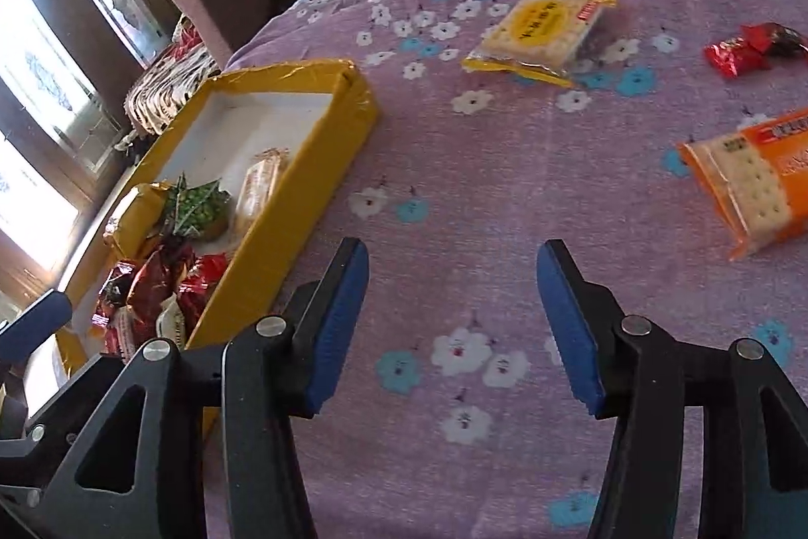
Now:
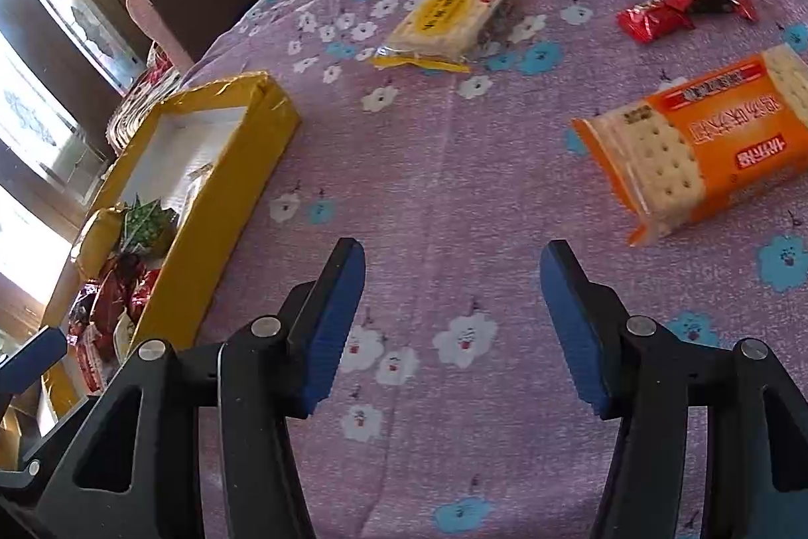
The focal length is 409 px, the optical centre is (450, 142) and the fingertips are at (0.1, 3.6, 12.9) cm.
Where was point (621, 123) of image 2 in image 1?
[722, 151]
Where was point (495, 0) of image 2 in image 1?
[591, 19]
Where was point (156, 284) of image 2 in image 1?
[225, 274]
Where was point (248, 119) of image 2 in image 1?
[334, 107]
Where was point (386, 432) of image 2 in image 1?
[494, 434]
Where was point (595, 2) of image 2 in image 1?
[682, 33]
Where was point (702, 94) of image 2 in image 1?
[786, 132]
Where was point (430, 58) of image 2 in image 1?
[531, 68]
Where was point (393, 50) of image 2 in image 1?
[488, 55]
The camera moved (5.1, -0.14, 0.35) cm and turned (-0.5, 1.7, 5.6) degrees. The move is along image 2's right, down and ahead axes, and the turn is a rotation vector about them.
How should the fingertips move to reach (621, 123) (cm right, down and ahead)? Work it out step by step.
Same point in image 1: (722, 151)
Lens distortion: too large to triangulate
Estimated depth ≈ 16.2 cm
Right of the camera ≈ 7.3 cm
Down from the camera ≈ -0.8 cm
Offset = (right, down, depth) - fingertips = (7.3, -0.8, 16.2) - (0.1, 3.6, 12.9) = (7.2, -4.4, 3.3) cm
Between the fingers? no
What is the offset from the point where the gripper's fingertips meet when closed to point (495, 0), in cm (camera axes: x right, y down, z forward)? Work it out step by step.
Same point in image 1: (591, 19)
Lens distortion: too large to triangulate
Estimated depth ≈ 26.0 cm
Right of the camera ≈ 3.0 cm
Down from the camera ≈ -9.4 cm
Offset = (right, down, depth) - fingertips = (3.0, -9.4, 26.0) - (0.1, 3.6, 12.9) = (2.9, -13.0, 13.1) cm
Between the fingers? no
